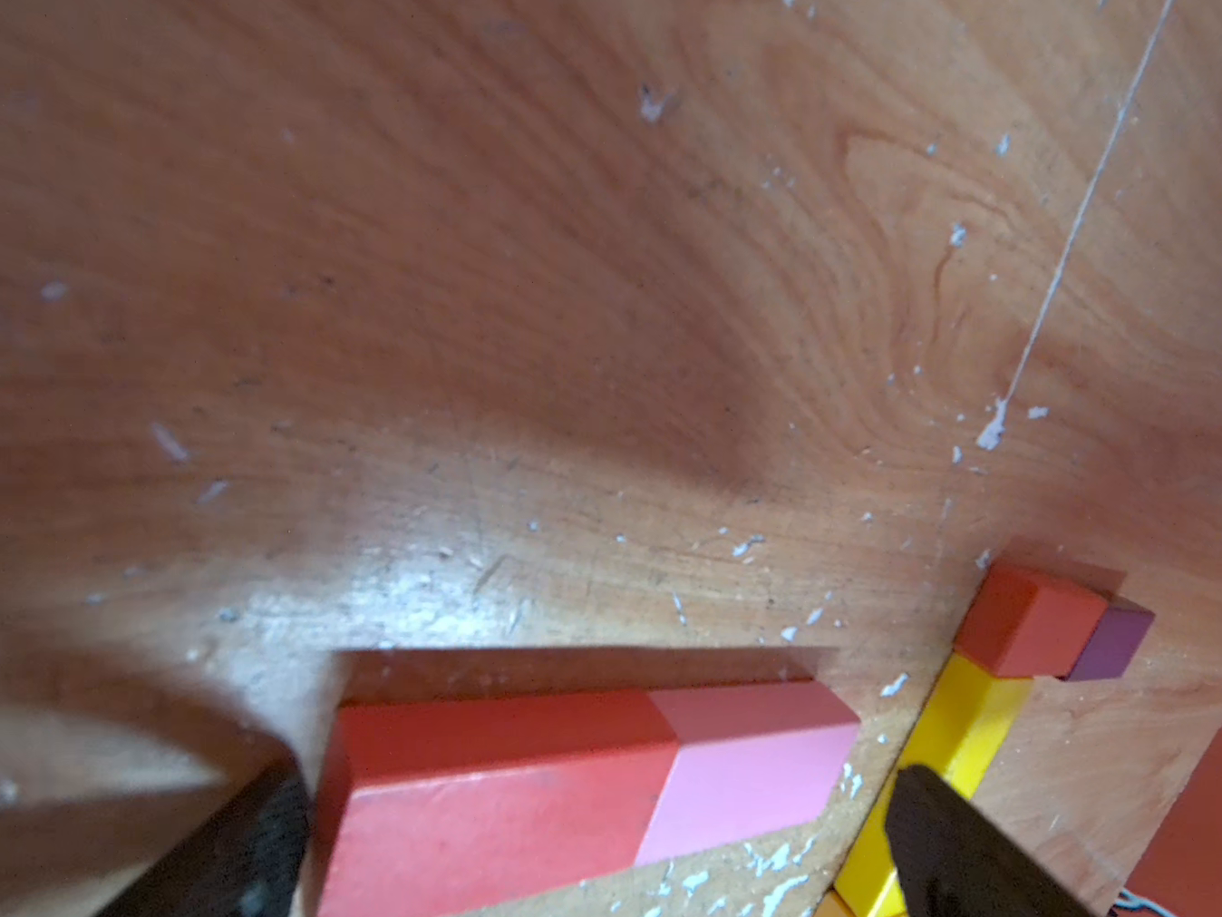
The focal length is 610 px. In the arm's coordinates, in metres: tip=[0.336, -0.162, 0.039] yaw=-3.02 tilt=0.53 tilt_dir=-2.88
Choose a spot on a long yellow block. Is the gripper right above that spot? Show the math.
Long yellow block: at (961, 730)
Where the gripper would land: (567, 763)
Offset right in the image ≈ 0.136 m
Offset up in the image ≈ -0.064 m (as if seen from straight overhead; perspective puts the point's pixel above the landing spot)
Image right, in the arm's axes = (cos(yaw), sin(yaw)) = (cos(-3.02), sin(-3.02)) = (-0.993, -0.121)
Image up, in the arm's axes = (-sin(yaw), cos(yaw)) = (0.121, -0.993)
Move = offset right · image right + offset up · image up = 0.136 · (-0.993, -0.121) + (-0.064) · (0.121, -0.993) = (-0.143, 0.047) m
Goal = tip + move = (0.336, -0.162) + (-0.143, 0.047) = (0.193, -0.115) m
Distance to move = √((-0.143)² + 0.047²) = 0.151 m
Lined up (within 0.02 m)? 0.151 ≥ 0.02, so no
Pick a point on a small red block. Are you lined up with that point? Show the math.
Small red block: at (1033, 617)
Where the gripper would land: (567, 763)
Offset right in the image ≈ 0.154 m
Offset up in the image ≈ -0.030 m (as if seen from straight overhead; perspective puts the point's pixel above the landing spot)
Image right, in the arm's axes = (cos(yaw), sin(yaw)) = (cos(-3.02), sin(-3.02)) = (-0.993, -0.121)
Image up, in the arm's axes = (-sin(yaw), cos(yaw)) = (0.121, -0.993)
Move = offset right · image right + offset up · image up = 0.154 · (-0.993, -0.121) + (-0.030) · (0.121, -0.993) = (-0.157, 0.011) m
Goal = tip + move = (0.336, -0.162) + (-0.157, 0.011) = (0.179, -0.151) m
Distance to move = √((-0.157)² + 0.011²) = 0.157 m
Lined up (within 0.02 m)? 0.157 ≥ 0.02, so no
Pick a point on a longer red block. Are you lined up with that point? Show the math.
Longer red block: at (478, 802)
Where the gripper would land: (567, 763)
Offset right in the image ≈ -0.015 m
Offset up in the image ≈ 0.001 m
Image right, in the arm's axes = (cos(yaw), sin(yaw)) = (cos(-3.02), sin(-3.02)) = (-0.993, -0.121)
Image up, in the arm's axes = (-sin(yaw), cos(yaw)) = (0.121, -0.993)
Move = offset right · image right + offset up · image up = -0.015 · (-0.993, -0.121) + 0.001 · (0.121, -0.993) = (0.015, 0.001) m
Goal = tip + move = (0.336, -0.162) + (0.015, 0.001) = (0.351, -0.161) m
Distance to move = √(0.015² + 0.001²) = 0.015 m
Lined up (within 0.02 m)? 0.015 < 0.02, so yes
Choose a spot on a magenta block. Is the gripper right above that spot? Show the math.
Magenta block: at (768, 737)
Where the gripper would land: (567, 763)
Offset right in the image ≈ 0.047 m
Offset up in the image ≈ -0.018 m (as if seen from straight overhead; perspective puts the point's pixel above the landing spot)
Image right, in the arm's axes = (cos(yaw), sin(yaw)) = (cos(-3.02), sin(-3.02)) = (-0.993, -0.121)
Image up, in the arm's axes = (-sin(yaw), cos(yaw)) = (0.121, -0.993)
Move = offset right · image right + offset up · image up = 0.047 · (-0.993, -0.121) + (-0.018) · (0.121, -0.993) = (-0.049, 0.012) m
Goal = tip + move = (0.336, -0.162) + (-0.049, 0.012) = (0.287, -0.150) m
Distance to move = √((-0.049)² + 0.012²) = 0.050 m
Lined up (within 0.02 m)? 0.050 ≥ 0.02, so no
